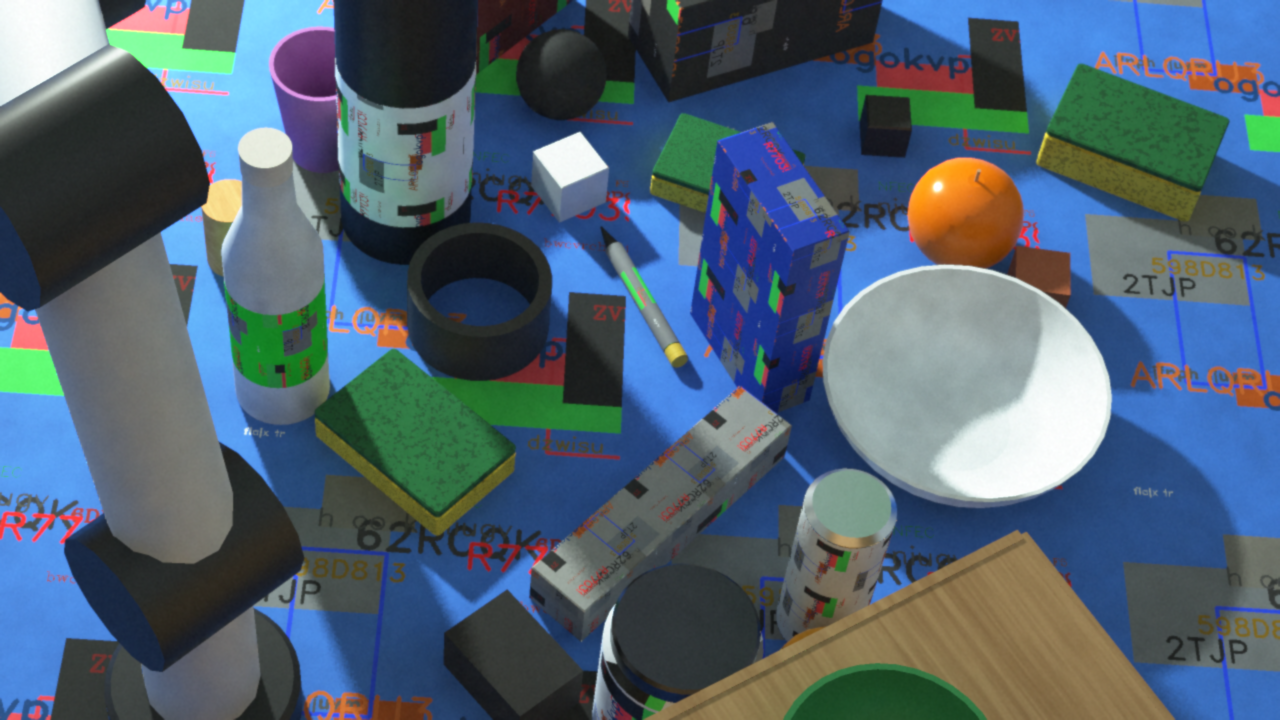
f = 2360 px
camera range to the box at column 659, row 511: 144 cm.
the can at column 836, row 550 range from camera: 133 cm.
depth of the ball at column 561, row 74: 162 cm.
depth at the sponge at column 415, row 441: 146 cm.
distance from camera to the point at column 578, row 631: 141 cm.
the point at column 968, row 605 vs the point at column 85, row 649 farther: The point at column 85, row 649.
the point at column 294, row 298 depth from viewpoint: 140 cm.
